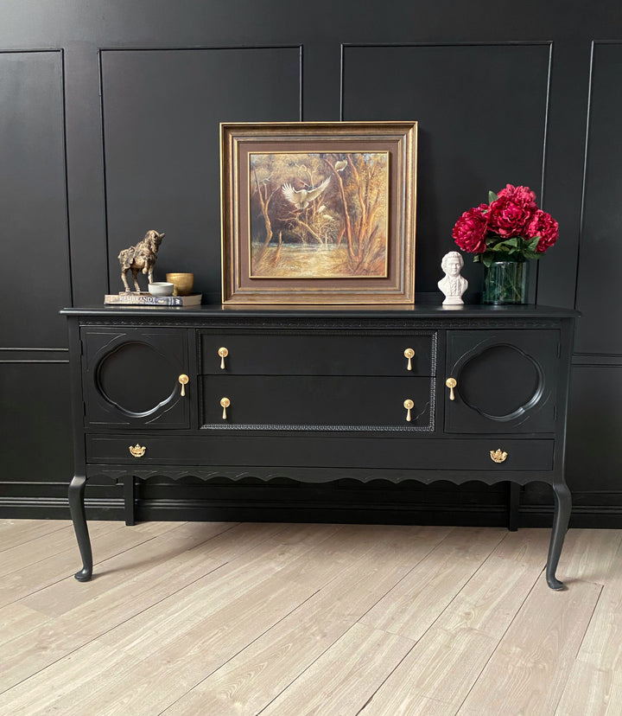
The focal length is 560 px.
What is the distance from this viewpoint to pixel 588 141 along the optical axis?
231 cm

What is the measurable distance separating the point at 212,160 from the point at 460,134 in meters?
1.04

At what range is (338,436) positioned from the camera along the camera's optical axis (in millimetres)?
2008

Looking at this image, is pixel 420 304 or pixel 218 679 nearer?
pixel 218 679

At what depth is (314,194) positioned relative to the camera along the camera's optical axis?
2352 millimetres

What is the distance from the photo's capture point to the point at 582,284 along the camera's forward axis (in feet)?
7.83

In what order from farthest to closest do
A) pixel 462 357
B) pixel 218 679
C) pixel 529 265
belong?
pixel 529 265
pixel 462 357
pixel 218 679

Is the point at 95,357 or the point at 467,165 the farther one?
the point at 467,165

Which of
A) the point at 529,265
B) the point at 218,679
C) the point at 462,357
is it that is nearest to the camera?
the point at 218,679

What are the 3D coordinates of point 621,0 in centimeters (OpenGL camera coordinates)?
(123, 142, -224)

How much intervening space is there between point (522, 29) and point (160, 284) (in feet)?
5.80

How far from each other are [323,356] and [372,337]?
18 centimetres

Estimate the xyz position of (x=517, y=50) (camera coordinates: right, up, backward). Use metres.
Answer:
(0.83, 1.24, -2.27)

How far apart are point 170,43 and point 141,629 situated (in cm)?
222

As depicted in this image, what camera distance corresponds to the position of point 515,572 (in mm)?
2121

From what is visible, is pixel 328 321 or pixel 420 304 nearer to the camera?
pixel 328 321

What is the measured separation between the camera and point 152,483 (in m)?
2.57

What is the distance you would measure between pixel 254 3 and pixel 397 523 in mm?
2282

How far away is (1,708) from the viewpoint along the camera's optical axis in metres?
1.43

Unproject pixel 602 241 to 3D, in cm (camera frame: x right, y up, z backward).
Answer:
(122, 49, -236)

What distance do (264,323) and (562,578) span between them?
4.72 feet

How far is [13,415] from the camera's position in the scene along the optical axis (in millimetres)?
2566

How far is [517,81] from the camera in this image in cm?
229
